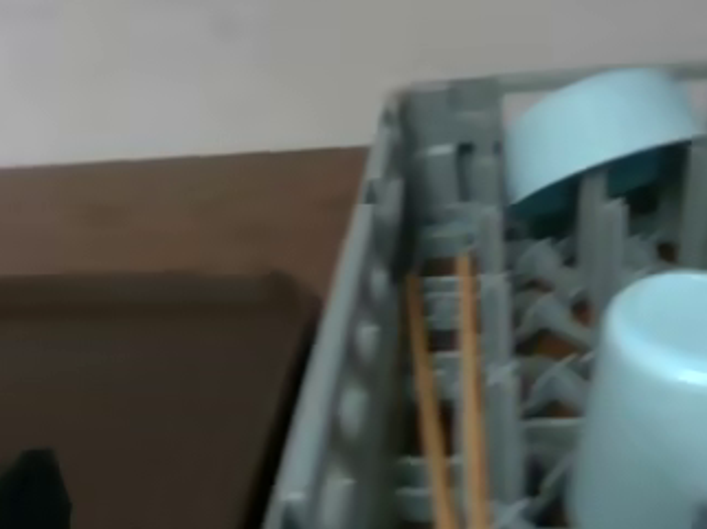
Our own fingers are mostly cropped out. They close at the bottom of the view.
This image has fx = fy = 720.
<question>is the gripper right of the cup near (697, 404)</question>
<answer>No.</answer>
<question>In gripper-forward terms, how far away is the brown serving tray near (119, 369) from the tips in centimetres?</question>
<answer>25.4</answer>
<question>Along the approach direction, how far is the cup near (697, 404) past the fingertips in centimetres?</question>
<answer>8.7</answer>
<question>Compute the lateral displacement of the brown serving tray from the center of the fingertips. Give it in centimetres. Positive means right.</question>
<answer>-15.8</answer>
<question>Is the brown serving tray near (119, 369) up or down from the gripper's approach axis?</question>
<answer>down</answer>
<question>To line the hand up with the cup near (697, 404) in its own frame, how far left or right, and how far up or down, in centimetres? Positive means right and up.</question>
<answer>[8.0, -5.0]</answer>
